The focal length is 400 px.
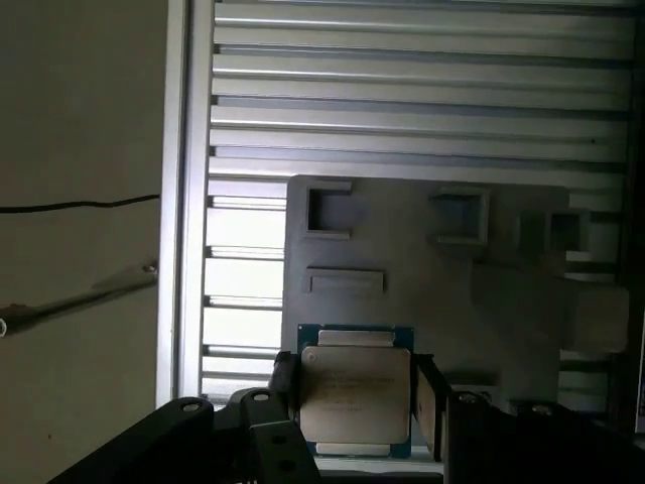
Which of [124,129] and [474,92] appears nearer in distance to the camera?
[474,92]

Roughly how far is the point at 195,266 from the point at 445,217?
0.200 metres

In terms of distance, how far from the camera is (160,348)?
1.040ft

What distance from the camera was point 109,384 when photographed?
1160 millimetres

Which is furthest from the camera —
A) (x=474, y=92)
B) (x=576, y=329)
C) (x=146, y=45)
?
(x=146, y=45)

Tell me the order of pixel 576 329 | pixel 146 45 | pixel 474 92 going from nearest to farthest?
pixel 576 329, pixel 474 92, pixel 146 45

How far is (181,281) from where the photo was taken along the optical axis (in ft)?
1.049

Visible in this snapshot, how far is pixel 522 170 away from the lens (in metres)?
0.309

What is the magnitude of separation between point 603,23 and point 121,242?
1166 millimetres

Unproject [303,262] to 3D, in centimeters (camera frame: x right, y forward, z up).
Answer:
(-1.5, 30.6, -1.2)

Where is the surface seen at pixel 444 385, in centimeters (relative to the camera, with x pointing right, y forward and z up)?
(4.0, 13.1, -4.6)

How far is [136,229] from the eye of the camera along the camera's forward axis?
1139mm

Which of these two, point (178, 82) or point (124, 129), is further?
point (124, 129)

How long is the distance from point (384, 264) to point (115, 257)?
1056 mm

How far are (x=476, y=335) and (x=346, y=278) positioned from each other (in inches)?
4.40

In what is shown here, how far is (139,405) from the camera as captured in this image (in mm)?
1161

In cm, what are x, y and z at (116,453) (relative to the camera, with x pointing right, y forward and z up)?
(-4.4, 8.3, -4.4)

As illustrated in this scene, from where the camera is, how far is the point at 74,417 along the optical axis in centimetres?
117.1

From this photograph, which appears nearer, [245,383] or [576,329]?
[576,329]

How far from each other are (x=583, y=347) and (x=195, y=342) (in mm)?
263

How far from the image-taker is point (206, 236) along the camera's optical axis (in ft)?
1.037

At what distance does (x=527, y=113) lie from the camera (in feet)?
1.008

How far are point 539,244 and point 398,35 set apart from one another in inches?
7.45
